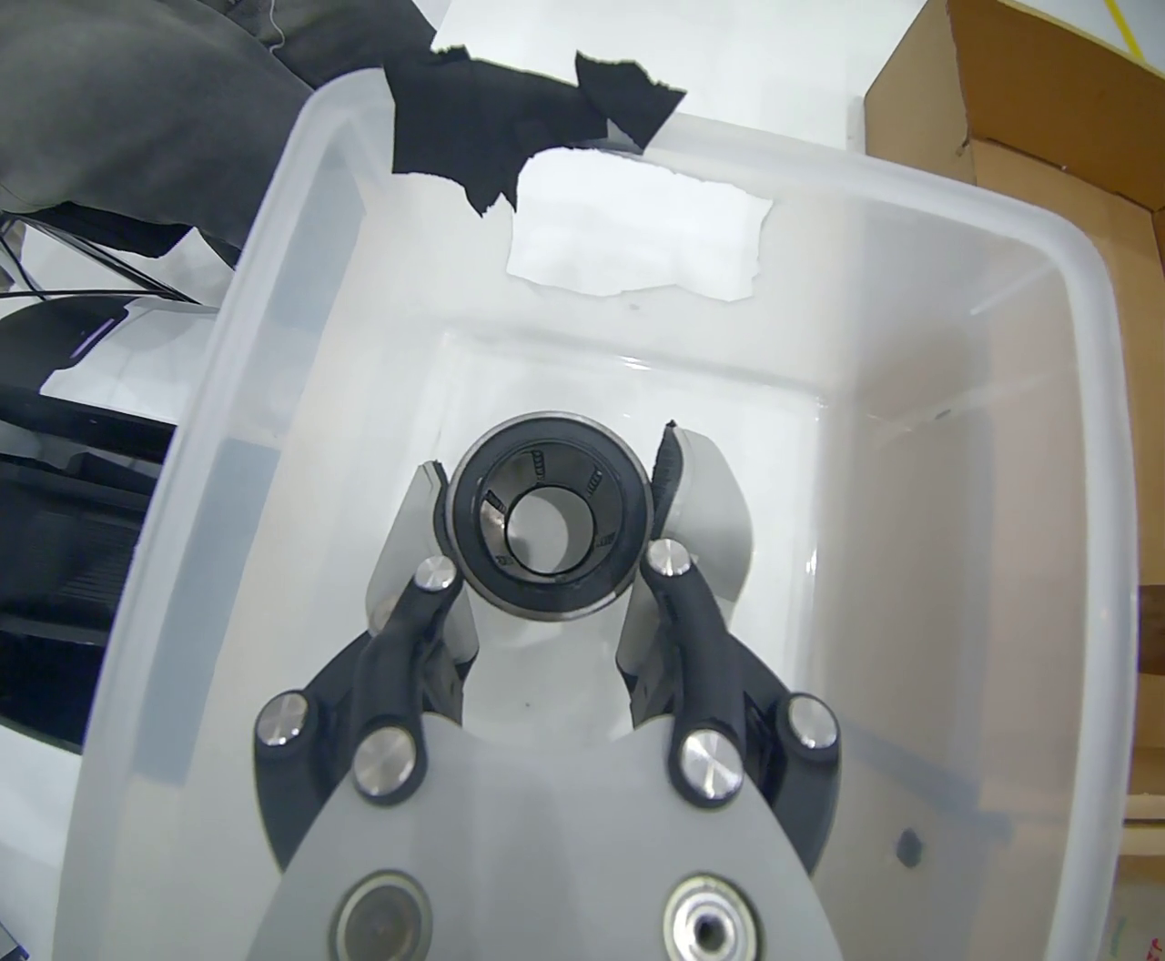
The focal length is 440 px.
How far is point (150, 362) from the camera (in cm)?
42.2
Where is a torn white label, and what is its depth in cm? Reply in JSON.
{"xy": [601, 221], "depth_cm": 12.2}
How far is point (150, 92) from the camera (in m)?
0.26
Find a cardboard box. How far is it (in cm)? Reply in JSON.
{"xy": [988, 95], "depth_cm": 19.6}
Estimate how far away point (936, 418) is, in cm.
13.2
